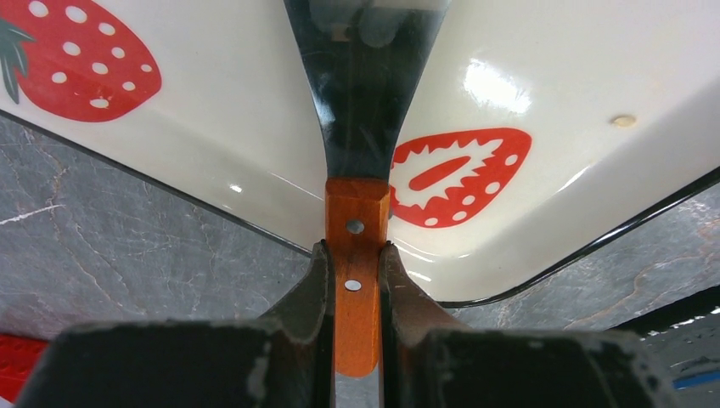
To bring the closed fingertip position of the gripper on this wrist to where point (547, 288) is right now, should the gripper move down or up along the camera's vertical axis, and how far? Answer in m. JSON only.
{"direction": "down", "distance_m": 0.024}

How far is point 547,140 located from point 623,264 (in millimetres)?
87

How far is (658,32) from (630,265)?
11.0 cm

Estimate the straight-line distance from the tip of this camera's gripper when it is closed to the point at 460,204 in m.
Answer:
0.045

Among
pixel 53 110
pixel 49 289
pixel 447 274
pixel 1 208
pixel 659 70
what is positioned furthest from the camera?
pixel 49 289

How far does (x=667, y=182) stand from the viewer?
129 mm

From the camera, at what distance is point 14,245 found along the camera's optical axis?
22.2 cm

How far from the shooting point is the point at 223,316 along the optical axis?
25.3cm

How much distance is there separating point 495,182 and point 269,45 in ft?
0.308

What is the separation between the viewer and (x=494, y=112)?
12.2 cm

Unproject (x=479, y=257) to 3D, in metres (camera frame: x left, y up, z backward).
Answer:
(-0.052, -0.024, -0.170)

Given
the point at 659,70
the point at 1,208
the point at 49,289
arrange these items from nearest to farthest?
the point at 659,70, the point at 1,208, the point at 49,289

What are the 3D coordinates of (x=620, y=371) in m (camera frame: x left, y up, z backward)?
(-0.022, -0.014, -0.031)

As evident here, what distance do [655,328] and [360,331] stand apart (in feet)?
0.660

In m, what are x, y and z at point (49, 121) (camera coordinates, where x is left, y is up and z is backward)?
(0.118, 0.032, -0.136)

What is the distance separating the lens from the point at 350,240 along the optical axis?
5.30 inches

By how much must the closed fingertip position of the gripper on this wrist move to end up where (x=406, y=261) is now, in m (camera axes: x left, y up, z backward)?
(-0.021, -0.008, -0.026)

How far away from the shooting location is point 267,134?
0.139 metres

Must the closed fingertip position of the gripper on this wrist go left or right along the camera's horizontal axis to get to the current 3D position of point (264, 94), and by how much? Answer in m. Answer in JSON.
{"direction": "left", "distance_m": 0.033}

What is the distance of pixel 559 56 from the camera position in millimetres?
107

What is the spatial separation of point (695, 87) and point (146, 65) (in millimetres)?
175

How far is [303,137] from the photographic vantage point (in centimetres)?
13.7

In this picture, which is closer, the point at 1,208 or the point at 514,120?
the point at 514,120

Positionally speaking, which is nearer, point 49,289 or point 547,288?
point 547,288

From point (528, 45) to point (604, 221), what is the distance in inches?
3.09

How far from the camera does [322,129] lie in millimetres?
124
